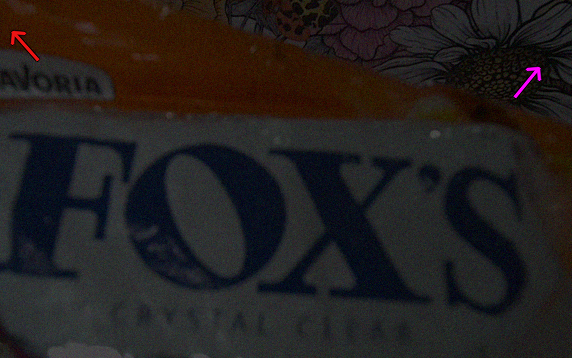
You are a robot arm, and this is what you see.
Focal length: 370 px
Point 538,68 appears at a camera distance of 0.480 m.
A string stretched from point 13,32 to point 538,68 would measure 0.545 m.
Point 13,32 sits 0.059 m from the camera.
